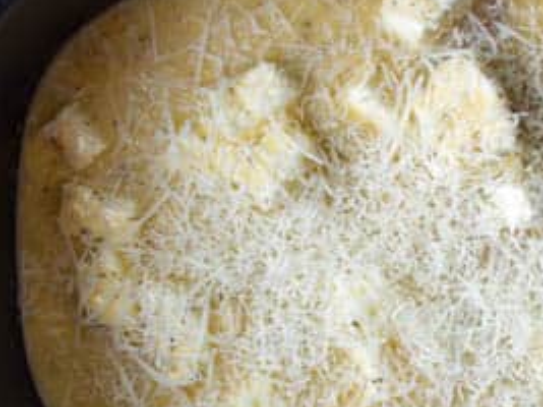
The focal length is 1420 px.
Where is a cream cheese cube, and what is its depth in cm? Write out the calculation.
Position in the image: (466, 110)
Edges: (434, 66), (499, 155)
Apparent span = √((499 - 434)² + (155 - 66)²) = 110 px
True span ≈ 3.9 cm
Distance = focal length · true span / apparent span = 1420 · 3.9 / 110 = 50.3 cm
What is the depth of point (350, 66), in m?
0.52
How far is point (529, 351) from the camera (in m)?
0.52
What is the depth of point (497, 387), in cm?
52.2
